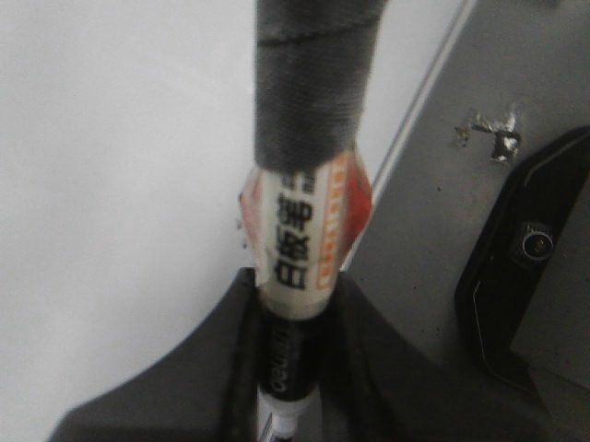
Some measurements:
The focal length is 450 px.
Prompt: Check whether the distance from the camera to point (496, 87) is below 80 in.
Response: yes

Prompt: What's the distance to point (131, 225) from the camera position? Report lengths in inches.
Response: Approximately 10.0 in.

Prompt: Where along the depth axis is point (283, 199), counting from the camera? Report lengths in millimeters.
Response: About 82 mm from the camera.

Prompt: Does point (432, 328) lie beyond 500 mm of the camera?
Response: yes

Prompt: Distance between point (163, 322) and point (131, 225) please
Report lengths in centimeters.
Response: Estimated: 6.8 cm.

